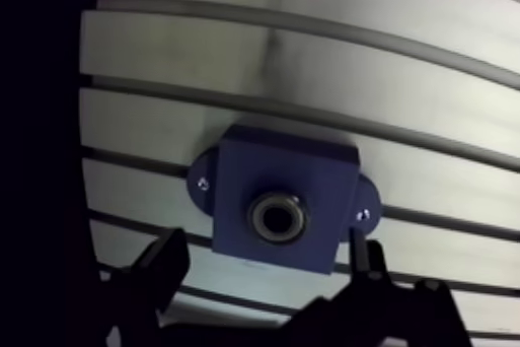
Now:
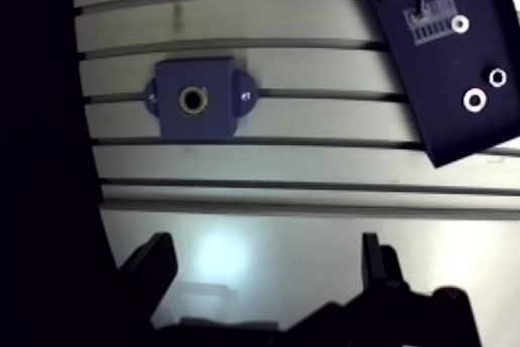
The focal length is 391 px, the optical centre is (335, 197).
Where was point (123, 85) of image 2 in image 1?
[150, 146]
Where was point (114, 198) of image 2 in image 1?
hidden
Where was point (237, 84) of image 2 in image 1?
[357, 201]
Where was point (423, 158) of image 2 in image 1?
out of view
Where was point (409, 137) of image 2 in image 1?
out of view
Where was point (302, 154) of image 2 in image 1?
hidden
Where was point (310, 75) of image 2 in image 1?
[460, 200]
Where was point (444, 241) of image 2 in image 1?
out of view
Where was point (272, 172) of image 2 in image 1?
hidden
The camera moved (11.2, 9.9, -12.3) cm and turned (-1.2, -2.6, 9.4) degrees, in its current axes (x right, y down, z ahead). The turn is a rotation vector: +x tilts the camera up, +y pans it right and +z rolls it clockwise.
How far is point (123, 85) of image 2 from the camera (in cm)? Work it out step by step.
In image 1: (150, 146)
Lens distortion: too large to triangulate
Depth ≈ 35.0 cm
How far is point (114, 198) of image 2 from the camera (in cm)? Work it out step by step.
In image 1: hidden, so can't triangulate
Depth ≈ 41.4 cm
